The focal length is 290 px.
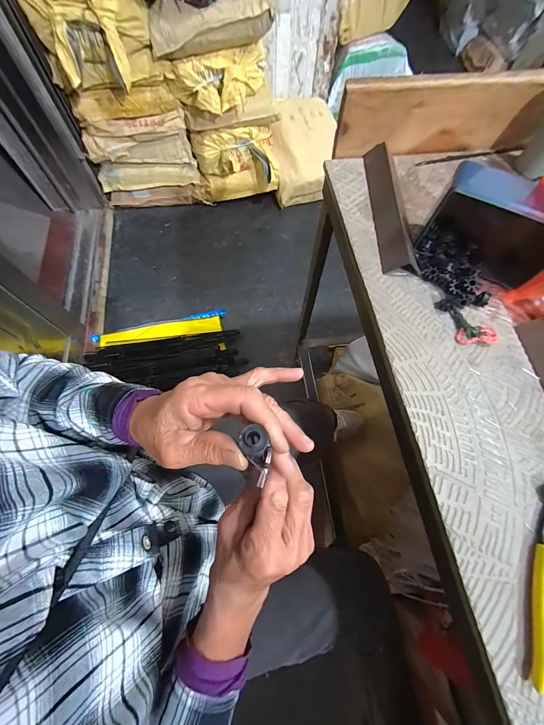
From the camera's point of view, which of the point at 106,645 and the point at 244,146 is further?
the point at 244,146

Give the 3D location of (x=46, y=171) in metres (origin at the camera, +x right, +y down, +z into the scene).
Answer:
(-1.132, -0.959, 1.453)

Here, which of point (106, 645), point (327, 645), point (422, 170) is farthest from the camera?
point (422, 170)

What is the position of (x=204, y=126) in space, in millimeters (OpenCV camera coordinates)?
(-311, -1094, 1342)

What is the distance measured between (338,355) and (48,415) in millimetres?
1090

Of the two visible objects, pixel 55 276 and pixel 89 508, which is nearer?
pixel 89 508

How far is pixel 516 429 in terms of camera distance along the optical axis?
0.318m

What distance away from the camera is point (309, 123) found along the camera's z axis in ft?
5.305

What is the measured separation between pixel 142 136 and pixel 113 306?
2.451ft

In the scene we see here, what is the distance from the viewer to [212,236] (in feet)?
5.090

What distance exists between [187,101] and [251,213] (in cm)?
53.2

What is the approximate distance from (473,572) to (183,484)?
325 mm

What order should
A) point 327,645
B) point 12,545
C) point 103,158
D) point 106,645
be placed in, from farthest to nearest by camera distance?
point 103,158
point 327,645
point 106,645
point 12,545

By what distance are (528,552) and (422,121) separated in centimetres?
58.1

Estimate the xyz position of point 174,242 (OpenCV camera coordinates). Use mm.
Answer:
(-519, -641, 1540)

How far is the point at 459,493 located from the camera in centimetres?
28.9

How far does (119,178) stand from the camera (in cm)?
142.2

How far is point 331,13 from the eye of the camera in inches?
57.08

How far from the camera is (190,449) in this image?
18.5cm

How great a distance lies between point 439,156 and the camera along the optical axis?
493 millimetres

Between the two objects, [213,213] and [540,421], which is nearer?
[540,421]

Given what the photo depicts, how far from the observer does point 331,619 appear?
15.17 inches

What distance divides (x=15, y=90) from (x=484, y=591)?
199.1 cm
